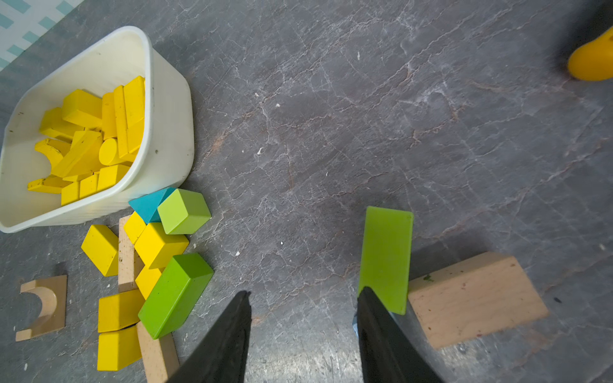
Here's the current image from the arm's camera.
How long is a straight line from the fingertips to the tan block at (474, 298)?
A. 0.099 metres
B. 0.060 metres
A

you're the gripper. is the flat green slab at (386, 258) less than 0.1 metres from your fingertips?
A. No
B. Yes
B

